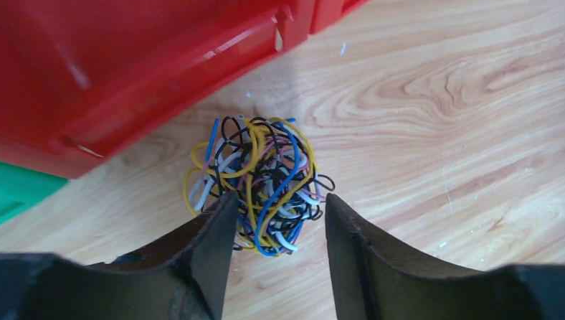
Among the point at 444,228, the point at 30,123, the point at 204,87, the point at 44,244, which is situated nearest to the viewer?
the point at 30,123

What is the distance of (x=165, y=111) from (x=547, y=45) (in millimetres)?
309

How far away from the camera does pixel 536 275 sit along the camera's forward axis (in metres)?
0.033

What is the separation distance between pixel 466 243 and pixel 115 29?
13.66 inches

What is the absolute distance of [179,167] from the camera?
17.5 cm

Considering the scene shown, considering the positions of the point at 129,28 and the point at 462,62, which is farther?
the point at 462,62

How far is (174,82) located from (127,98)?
1.8 centimetres

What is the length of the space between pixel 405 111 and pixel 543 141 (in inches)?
7.46

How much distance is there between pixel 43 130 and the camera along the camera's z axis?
104 millimetres

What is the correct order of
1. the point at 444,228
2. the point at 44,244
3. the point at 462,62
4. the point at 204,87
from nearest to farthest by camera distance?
the point at 204,87
the point at 44,244
the point at 462,62
the point at 444,228

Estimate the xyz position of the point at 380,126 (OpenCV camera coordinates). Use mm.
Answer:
(69, -24, 220)

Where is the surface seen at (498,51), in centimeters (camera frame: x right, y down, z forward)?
(16.8, -8.4, 23.9)

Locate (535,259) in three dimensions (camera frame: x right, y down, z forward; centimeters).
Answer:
(32.3, 12.7, 38.8)

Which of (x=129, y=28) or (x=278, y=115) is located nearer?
(x=129, y=28)

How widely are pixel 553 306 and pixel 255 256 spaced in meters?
0.199

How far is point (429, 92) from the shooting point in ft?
0.742

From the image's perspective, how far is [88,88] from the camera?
0.115 m

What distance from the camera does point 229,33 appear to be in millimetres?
118

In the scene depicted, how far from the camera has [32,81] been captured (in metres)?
0.118

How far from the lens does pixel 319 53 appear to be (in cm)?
18.4

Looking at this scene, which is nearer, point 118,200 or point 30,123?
point 30,123

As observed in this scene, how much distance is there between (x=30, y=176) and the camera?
11.0 cm

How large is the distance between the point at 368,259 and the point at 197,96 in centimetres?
9.5
